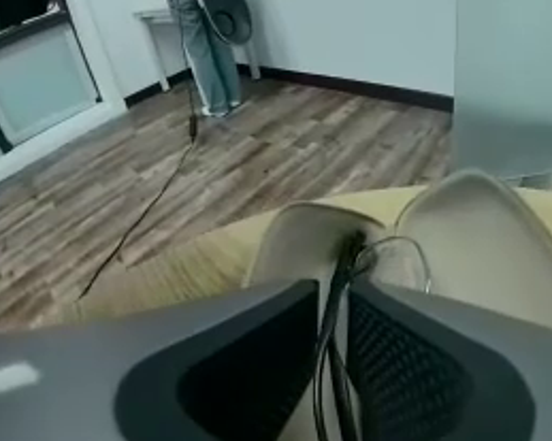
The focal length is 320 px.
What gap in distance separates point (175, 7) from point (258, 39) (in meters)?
0.789

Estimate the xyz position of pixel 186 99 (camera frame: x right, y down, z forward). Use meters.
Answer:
(-0.765, -0.962, 2.506)

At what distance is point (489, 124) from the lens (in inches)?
36.61

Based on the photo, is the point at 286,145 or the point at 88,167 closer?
the point at 286,145

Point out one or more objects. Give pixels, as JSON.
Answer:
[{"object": "open glasses case", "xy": [512, 235]}]

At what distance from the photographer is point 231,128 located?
76.82 inches

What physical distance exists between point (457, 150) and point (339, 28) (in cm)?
117.0

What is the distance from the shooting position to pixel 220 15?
1664 mm

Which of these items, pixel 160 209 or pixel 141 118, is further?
pixel 141 118

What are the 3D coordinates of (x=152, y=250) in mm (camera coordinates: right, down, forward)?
(-504, 133, 1343)

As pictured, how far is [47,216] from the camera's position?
1.678 meters

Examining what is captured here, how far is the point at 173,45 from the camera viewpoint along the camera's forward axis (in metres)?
2.630

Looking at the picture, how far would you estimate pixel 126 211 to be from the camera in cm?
155.7

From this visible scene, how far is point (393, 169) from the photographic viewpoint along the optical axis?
1345mm

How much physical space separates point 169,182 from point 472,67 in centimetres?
148.5

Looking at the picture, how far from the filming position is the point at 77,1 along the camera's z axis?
1.985 meters

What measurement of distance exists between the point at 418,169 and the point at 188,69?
246.5 centimetres
